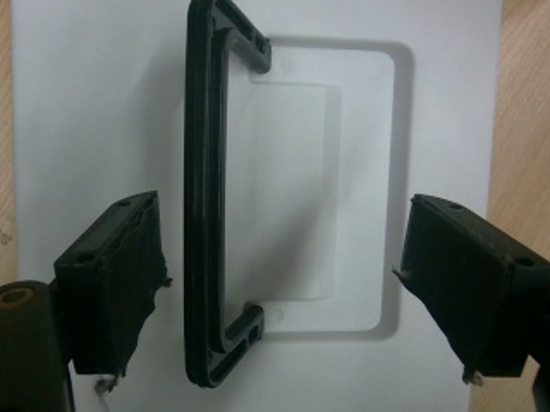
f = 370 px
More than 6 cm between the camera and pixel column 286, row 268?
Yes.
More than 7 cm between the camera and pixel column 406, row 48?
Yes.
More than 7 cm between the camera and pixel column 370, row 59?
Yes.
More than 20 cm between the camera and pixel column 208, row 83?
No.
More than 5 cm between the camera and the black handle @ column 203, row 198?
Yes.
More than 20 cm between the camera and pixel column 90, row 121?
No.
